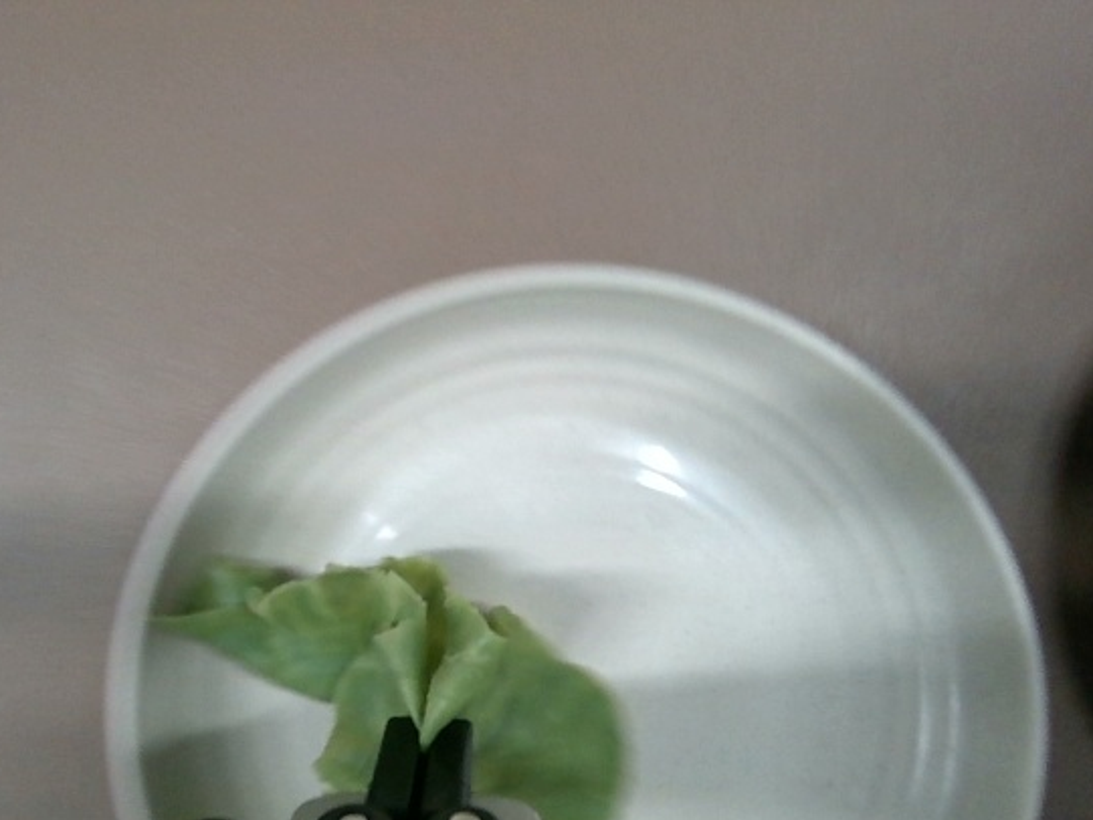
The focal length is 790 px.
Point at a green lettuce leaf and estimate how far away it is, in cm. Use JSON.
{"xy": [493, 687], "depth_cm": 16.5}
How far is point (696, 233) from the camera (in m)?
0.189
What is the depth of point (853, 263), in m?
0.187
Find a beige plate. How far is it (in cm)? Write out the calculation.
Pixel: (635, 301)
Edge pixels: (150, 520), (1043, 667)
Span in pixels = √((1043 − 150)² + (667 − 520)²) = 905 px
Real span ≈ 19.6 cm
Distance = focal length × real span ÷ span in pixels = 790 × 19.6 ÷ 905 = 17.1 cm
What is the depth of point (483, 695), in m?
0.162
